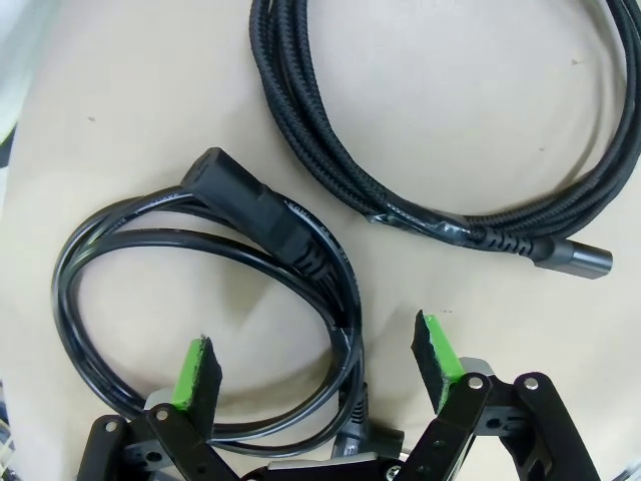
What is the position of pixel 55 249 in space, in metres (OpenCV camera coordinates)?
(-0.134, 0.001, 0.149)

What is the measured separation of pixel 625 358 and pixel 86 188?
32.9 centimetres

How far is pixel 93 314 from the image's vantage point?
0.536 feet

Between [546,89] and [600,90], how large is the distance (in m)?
0.032

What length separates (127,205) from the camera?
0.130 metres

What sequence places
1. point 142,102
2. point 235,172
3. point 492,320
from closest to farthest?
point 235,172, point 142,102, point 492,320

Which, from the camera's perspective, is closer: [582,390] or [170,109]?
[170,109]

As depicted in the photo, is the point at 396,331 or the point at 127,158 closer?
the point at 127,158

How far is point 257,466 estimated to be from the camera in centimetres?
20.7

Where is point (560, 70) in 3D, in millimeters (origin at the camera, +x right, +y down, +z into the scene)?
(99, -73, 115)

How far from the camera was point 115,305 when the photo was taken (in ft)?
0.526

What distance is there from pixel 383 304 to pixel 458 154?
0.071 m

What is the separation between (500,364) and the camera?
0.171 metres

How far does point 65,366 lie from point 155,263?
11.5cm

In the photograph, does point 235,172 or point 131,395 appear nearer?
point 235,172

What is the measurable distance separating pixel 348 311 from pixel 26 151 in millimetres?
169

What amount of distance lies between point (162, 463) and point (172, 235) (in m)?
0.083

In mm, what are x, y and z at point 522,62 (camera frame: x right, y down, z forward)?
(80, -73, 116)

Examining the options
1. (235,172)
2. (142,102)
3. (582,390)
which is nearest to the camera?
(235,172)

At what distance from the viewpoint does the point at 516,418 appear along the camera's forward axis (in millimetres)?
88

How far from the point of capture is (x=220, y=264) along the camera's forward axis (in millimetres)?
150

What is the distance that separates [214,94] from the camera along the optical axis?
4.87 inches

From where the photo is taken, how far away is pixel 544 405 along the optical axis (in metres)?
0.082
